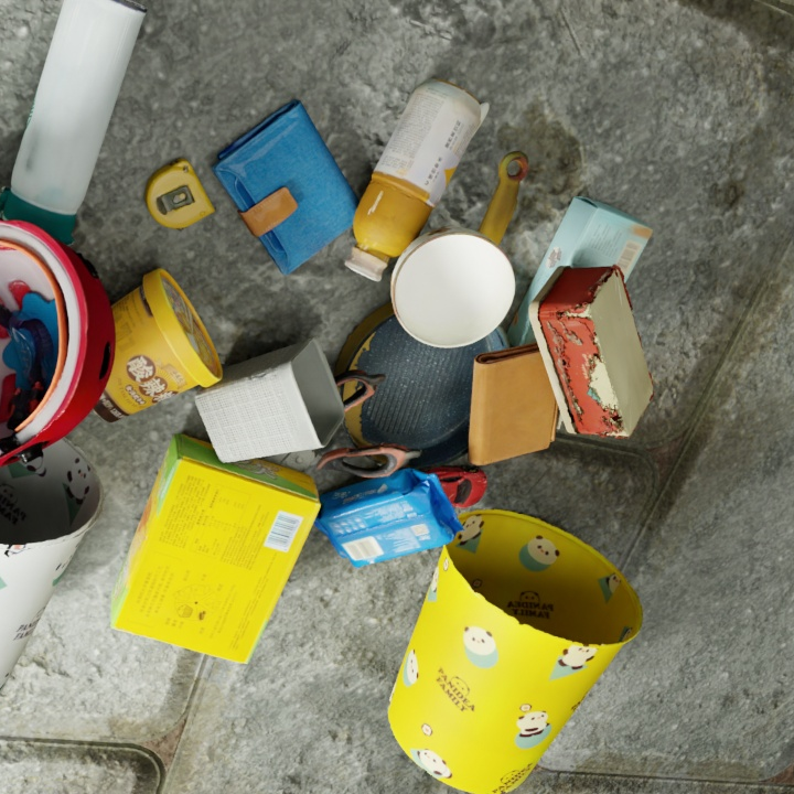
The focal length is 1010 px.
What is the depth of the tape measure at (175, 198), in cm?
93.2
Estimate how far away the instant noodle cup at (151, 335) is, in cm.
94.6
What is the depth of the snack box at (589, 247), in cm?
107.0
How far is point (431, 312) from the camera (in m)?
0.99
